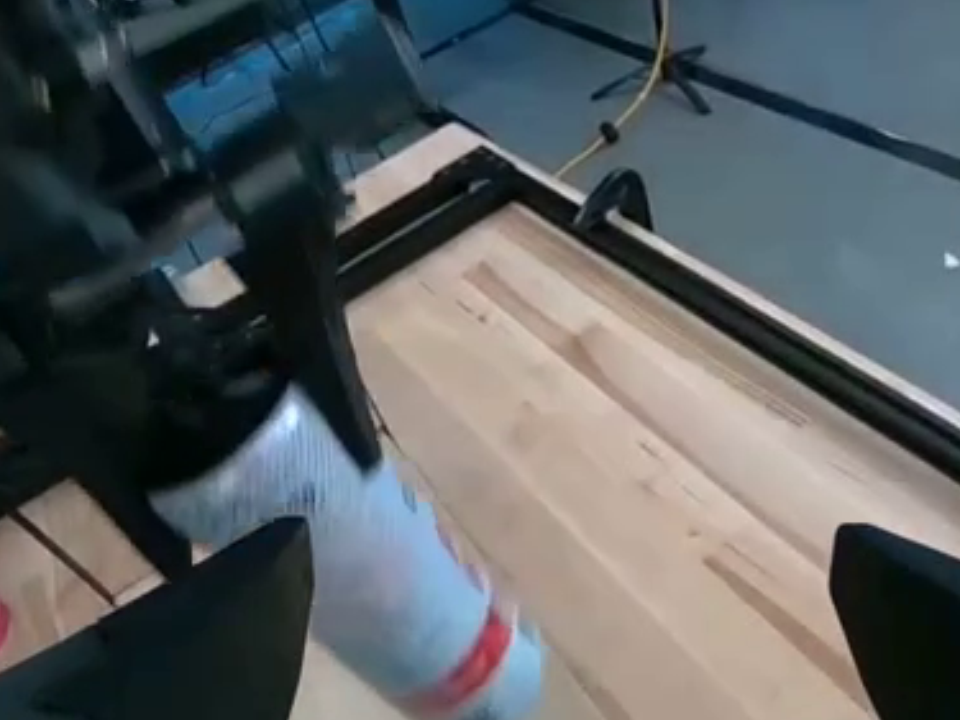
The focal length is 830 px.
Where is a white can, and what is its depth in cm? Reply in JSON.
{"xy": [416, 626], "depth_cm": 26.1}
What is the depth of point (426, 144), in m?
0.887
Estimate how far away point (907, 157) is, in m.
2.072
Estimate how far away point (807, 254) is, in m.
1.924
